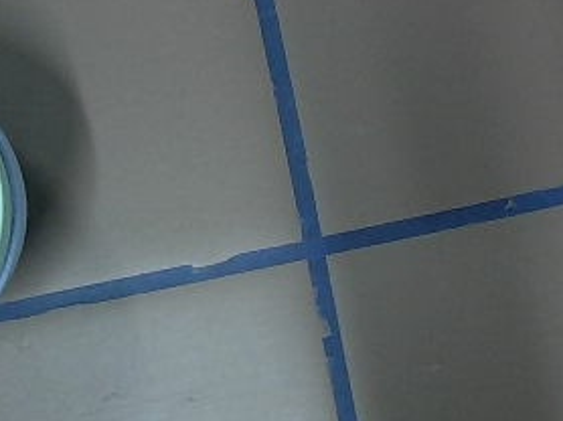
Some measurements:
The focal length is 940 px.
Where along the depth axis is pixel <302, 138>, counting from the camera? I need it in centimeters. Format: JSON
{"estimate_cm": 48.6}
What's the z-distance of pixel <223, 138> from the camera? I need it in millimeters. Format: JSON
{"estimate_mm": 487}
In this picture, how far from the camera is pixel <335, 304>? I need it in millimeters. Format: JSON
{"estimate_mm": 486}
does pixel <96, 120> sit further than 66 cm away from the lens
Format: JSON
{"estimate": false}
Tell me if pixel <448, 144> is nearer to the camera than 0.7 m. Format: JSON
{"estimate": true}
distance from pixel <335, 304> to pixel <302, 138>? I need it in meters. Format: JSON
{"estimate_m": 0.088}
